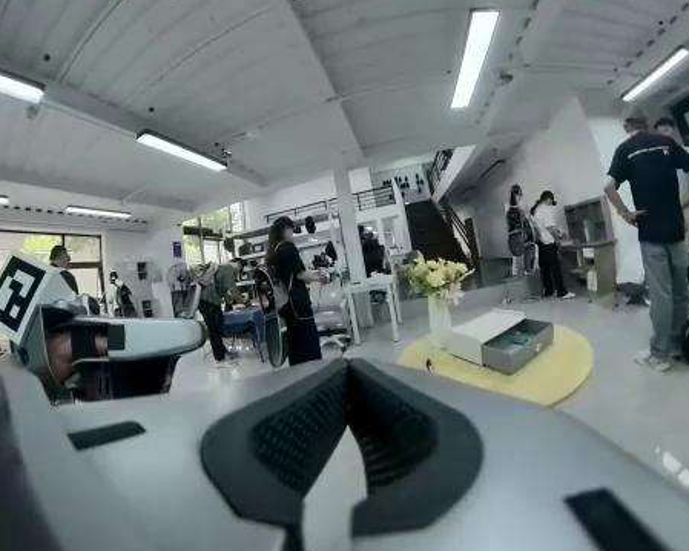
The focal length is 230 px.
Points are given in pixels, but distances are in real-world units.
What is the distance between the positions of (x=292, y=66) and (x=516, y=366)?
8.286ft

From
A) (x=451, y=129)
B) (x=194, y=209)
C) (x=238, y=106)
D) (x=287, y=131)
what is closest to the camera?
(x=238, y=106)

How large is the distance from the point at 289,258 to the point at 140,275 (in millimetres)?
4936

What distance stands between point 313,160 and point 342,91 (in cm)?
172.9

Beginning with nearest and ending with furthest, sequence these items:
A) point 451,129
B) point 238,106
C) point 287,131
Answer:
point 238,106, point 287,131, point 451,129

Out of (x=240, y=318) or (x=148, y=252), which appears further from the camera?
(x=148, y=252)

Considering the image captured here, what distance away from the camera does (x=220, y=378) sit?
237.2cm

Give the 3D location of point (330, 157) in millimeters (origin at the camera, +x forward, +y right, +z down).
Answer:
(3572, -242, -1991)

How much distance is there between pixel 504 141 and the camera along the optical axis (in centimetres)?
336.6

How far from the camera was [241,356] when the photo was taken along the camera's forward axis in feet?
9.878

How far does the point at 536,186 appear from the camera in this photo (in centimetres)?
327.9

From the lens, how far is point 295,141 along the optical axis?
2.938 metres

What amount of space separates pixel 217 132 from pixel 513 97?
3904 mm

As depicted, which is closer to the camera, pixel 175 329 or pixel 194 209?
pixel 175 329

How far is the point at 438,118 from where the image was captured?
2738 mm

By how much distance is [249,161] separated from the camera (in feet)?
10.679

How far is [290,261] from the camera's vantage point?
6.472 feet

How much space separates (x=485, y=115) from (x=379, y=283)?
114.80 inches

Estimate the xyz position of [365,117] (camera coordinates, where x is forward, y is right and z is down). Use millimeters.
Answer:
(2577, 276, -2053)

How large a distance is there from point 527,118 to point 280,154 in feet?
13.262

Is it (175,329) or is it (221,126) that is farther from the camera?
(221,126)

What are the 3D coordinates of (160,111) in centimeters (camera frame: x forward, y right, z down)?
(163.2, -192.0, -161.1)

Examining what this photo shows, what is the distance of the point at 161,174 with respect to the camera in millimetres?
2860
